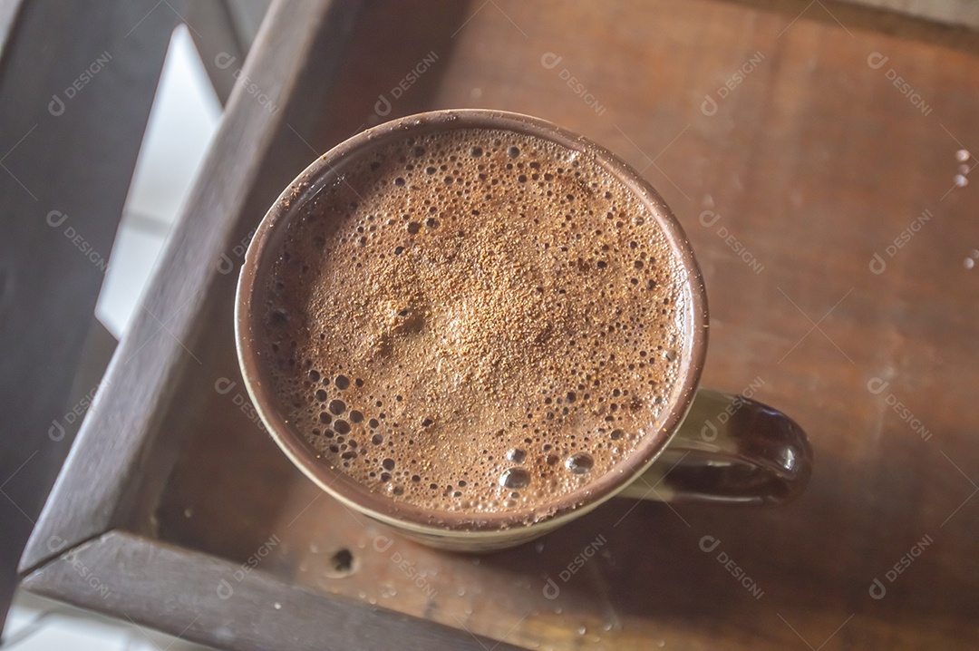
**the depth at the hot chocolate drink at 473,319 in cm? Tell me briefly.**
Maybe 21.7 centimetres.

**Give me the depth of pixel 575,284. In cm, please. Tell me briefly.**
Close to 22.1 centimetres.

**Which is at a greater distance from the camera, pixel 16,316 or the mug rim at 402,508? Tell me briefly.**
Pixel 16,316 sits farther back.

